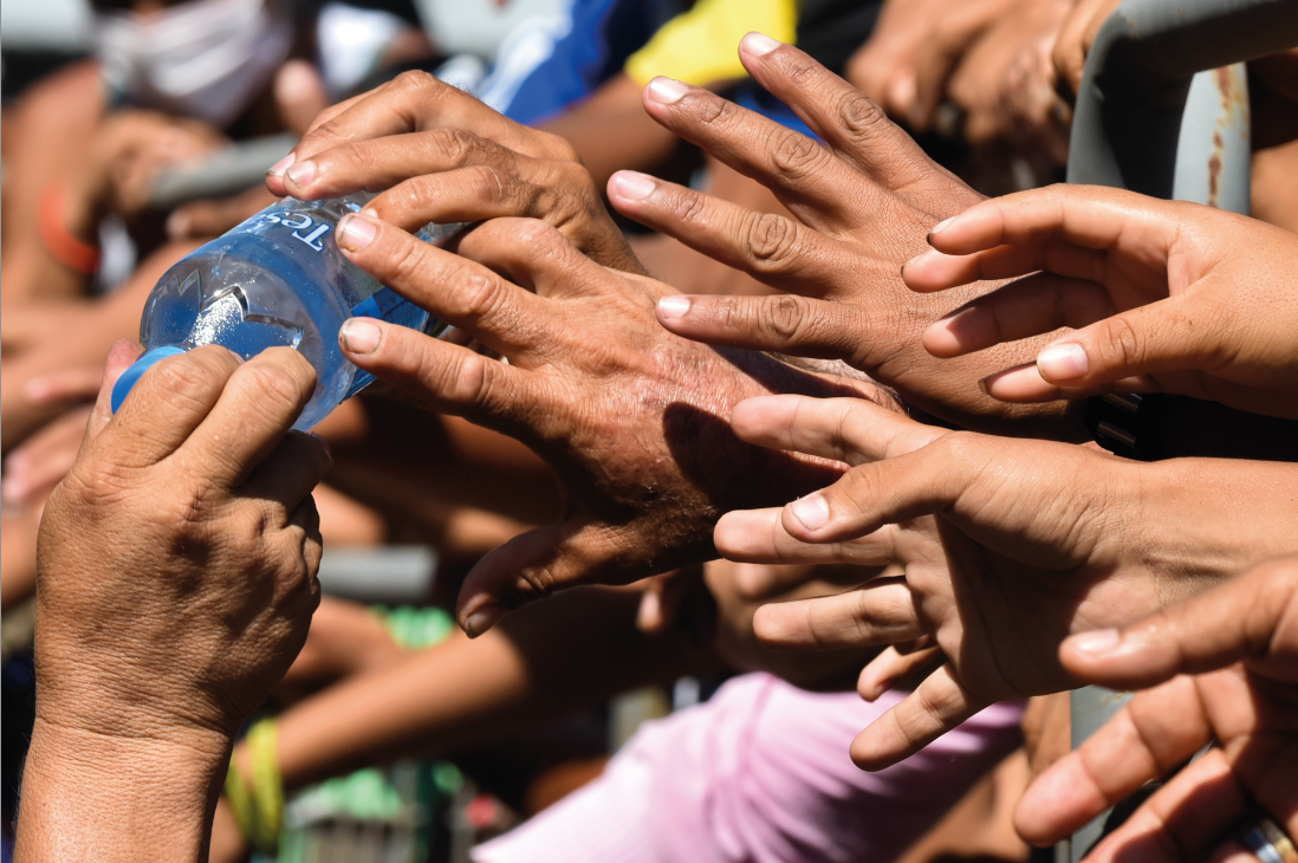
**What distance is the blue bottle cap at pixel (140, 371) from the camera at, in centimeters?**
Roughly 65.3 centimeters.

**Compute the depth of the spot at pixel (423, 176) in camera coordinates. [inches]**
The depth is 27.6 inches.

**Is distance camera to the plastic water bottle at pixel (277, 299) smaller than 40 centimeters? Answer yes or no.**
No.

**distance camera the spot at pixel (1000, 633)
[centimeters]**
About 67.9 centimeters.

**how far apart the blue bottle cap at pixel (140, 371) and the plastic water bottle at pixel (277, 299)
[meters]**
About 0.091 meters apart.

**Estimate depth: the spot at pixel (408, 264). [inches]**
Maybe 26.4 inches.

